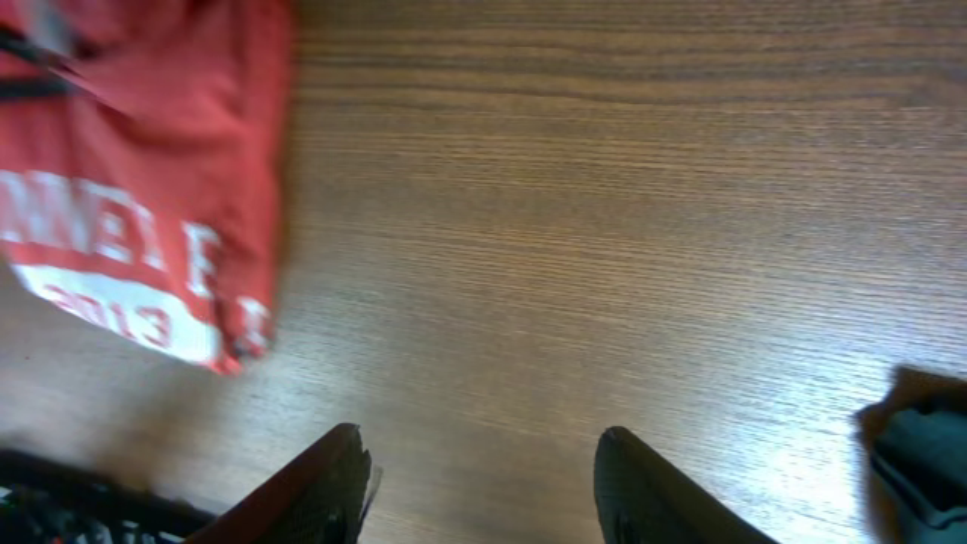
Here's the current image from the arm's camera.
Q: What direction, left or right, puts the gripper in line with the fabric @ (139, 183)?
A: Left.
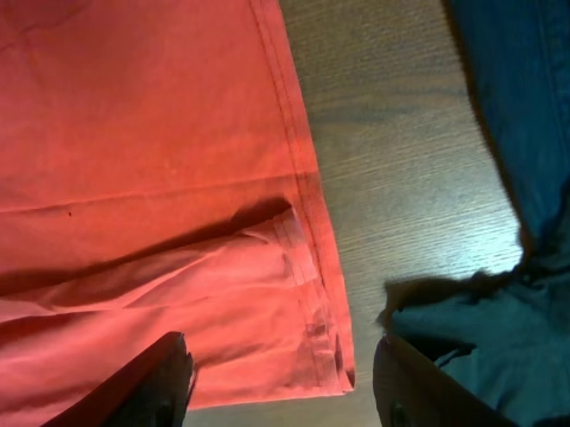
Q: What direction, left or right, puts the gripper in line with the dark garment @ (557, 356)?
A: Right.
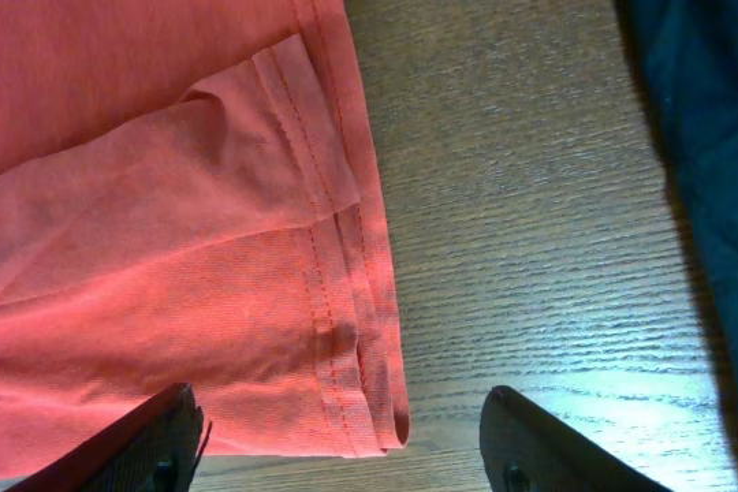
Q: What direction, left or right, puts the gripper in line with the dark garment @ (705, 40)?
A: Right.
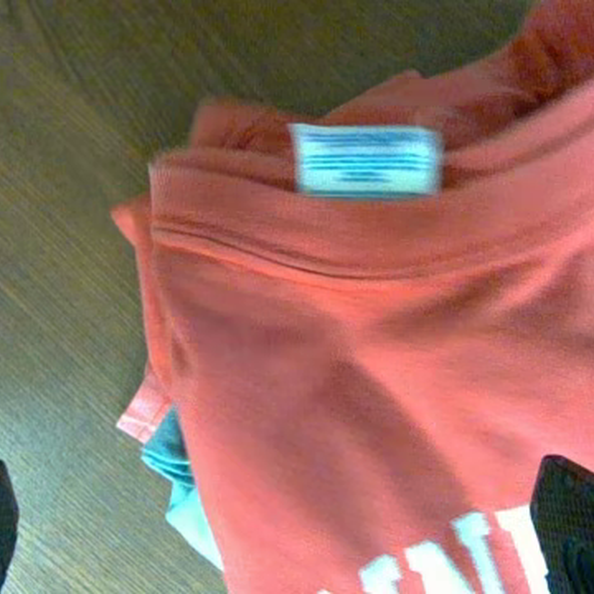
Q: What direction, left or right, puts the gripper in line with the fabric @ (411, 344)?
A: Right.
